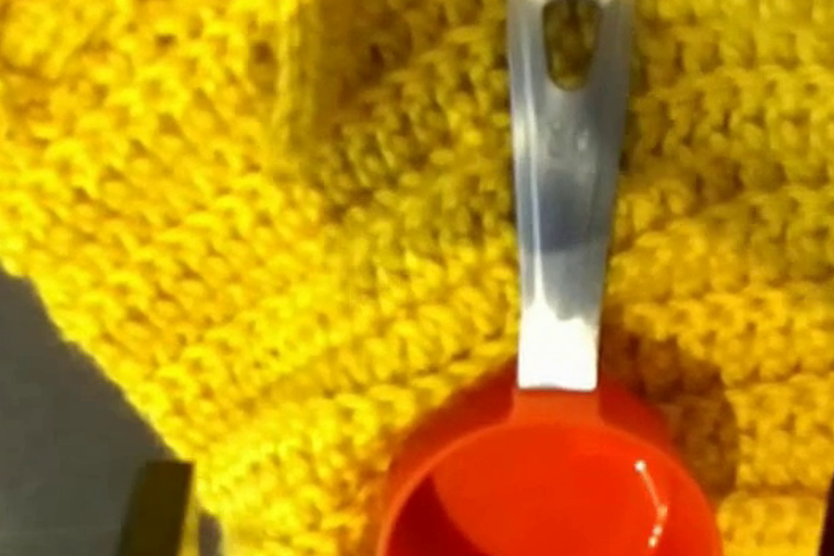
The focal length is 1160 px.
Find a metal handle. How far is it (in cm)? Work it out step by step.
Location: (563, 121)
Edges: (513, 174), (617, 174)
Size in pixels = 617 − 513 = 104 px
Actual size ≈ 1.7 cm
Depth = focal length × actual size / size in pixels = 1160 × 1.7 / 104 = 19.0 cm
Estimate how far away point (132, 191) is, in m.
0.210
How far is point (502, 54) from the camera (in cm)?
19.3
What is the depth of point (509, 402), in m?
0.206
